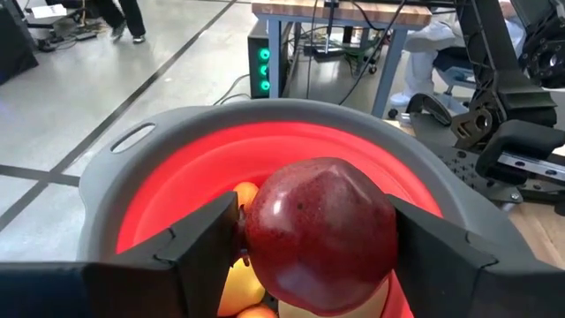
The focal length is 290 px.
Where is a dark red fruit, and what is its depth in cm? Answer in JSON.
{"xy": [320, 231], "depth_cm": 7.2}
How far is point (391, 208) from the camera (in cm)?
9.0
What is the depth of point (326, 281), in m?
0.07
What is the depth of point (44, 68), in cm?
250.4
